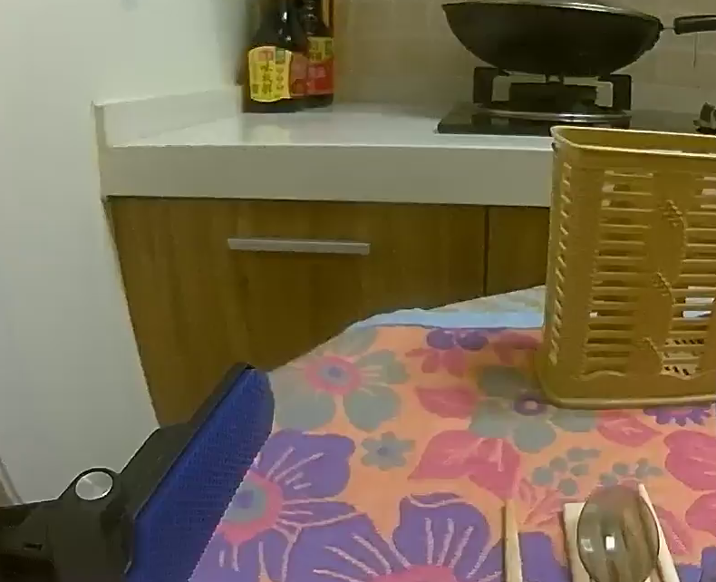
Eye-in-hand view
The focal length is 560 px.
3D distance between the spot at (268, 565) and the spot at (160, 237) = 16.5 in
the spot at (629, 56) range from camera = 24.5 in
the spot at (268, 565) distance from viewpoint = 8.2 in
